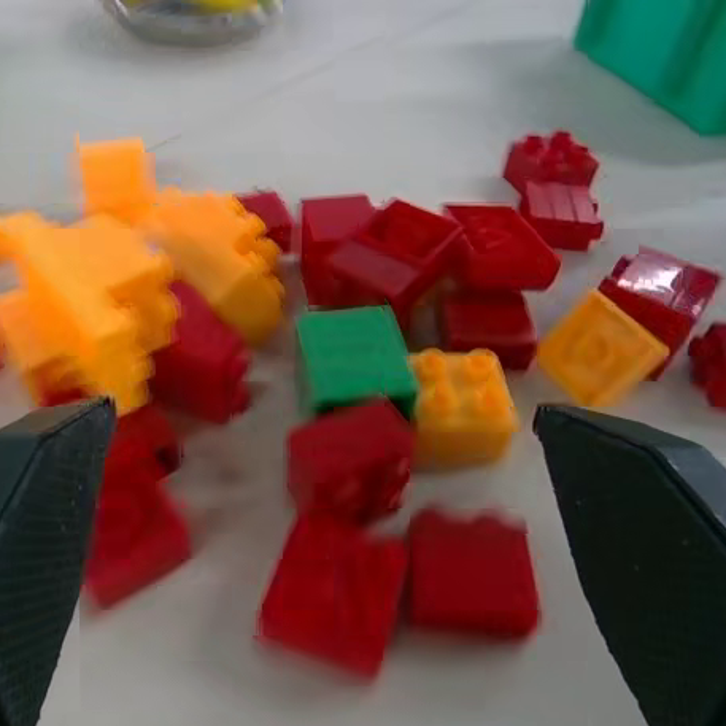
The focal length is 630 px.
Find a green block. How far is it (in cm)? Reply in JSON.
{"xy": [353, 359], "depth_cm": 19.5}
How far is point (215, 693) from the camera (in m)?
0.149
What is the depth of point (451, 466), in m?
0.196
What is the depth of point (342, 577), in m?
0.158
